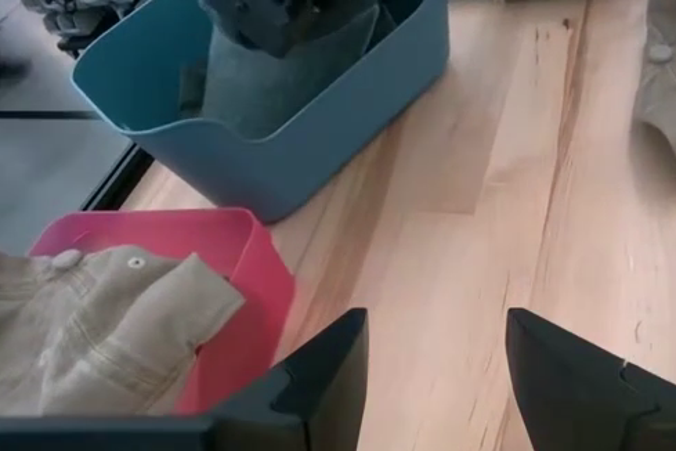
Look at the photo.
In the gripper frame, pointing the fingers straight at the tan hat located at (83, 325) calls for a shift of 15.6 cm to the left and 4.6 cm down.
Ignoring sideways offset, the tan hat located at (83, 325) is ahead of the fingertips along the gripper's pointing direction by 8.4 cm.
